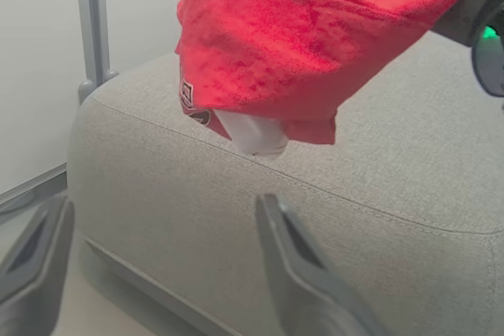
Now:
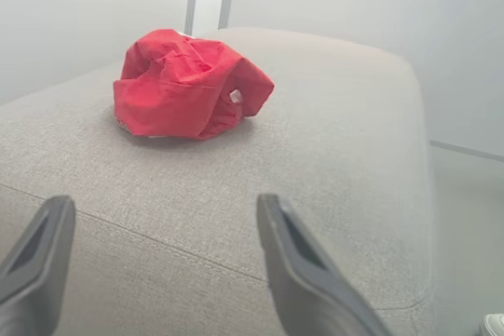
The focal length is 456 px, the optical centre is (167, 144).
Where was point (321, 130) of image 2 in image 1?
[437, 82]
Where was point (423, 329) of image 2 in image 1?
[503, 255]
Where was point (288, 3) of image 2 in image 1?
out of view
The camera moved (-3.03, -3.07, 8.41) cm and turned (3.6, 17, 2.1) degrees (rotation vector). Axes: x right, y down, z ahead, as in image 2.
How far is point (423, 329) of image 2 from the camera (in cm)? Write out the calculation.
In image 1: (503, 255)
Lens distortion: too large to triangulate
Depth ≈ 32.6 cm
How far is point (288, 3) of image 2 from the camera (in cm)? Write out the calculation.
In image 1: out of view, so can't triangulate
Depth ≈ 126.9 cm
